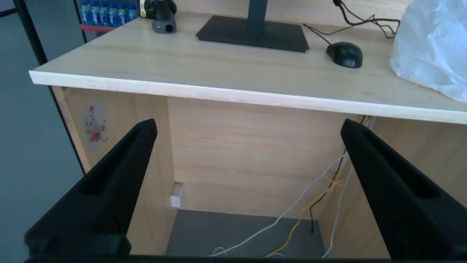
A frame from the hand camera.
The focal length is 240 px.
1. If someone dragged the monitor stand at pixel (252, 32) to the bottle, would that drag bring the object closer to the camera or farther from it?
Farther.
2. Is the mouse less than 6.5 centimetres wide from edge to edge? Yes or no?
Yes.
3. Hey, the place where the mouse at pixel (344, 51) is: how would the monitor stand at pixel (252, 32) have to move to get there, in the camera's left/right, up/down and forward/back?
Right 15.6 centimetres; down 6.9 centimetres; back 8.3 centimetres.
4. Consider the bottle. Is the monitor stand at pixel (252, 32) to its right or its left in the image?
Right.
